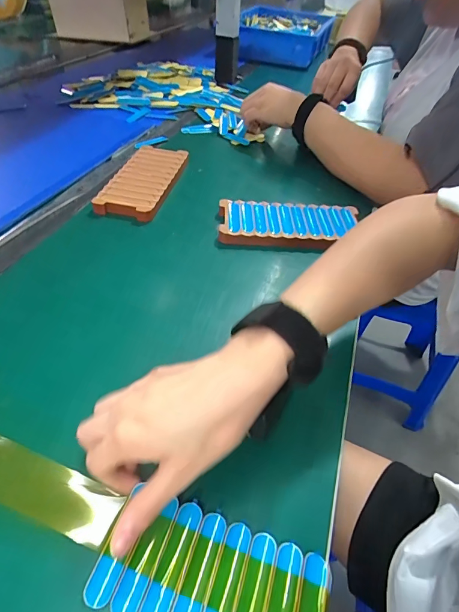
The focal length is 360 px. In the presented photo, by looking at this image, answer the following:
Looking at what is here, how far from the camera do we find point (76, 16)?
1125 millimetres

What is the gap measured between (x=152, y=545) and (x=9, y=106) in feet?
2.614

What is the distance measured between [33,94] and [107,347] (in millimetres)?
688

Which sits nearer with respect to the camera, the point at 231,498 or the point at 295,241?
the point at 231,498

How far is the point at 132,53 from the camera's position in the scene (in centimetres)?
105.1

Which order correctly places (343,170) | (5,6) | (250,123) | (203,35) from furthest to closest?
(203,35)
(5,6)
(250,123)
(343,170)

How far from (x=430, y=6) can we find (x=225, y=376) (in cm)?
68.8

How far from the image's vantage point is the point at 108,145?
637 mm

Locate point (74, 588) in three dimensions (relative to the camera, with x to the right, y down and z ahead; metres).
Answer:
(-0.083, 0.150, 0.194)

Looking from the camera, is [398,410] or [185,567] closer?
[185,567]

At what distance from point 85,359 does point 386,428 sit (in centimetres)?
104.0

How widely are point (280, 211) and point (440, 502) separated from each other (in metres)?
0.393

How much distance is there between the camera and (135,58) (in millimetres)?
1051

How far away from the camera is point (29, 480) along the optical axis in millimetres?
217

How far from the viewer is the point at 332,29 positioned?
105.7cm

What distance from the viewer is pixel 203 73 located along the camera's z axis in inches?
33.01

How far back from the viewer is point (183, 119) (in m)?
0.691

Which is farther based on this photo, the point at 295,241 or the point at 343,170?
the point at 343,170

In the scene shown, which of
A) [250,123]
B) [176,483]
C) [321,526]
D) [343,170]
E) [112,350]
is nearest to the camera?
[176,483]

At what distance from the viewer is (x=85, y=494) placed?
0.708 ft

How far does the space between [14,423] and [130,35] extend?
126.8 centimetres

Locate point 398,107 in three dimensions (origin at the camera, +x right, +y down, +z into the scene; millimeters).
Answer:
(293, -344, 631)

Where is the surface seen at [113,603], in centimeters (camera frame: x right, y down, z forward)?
(-6.1, 15.6, 19.2)
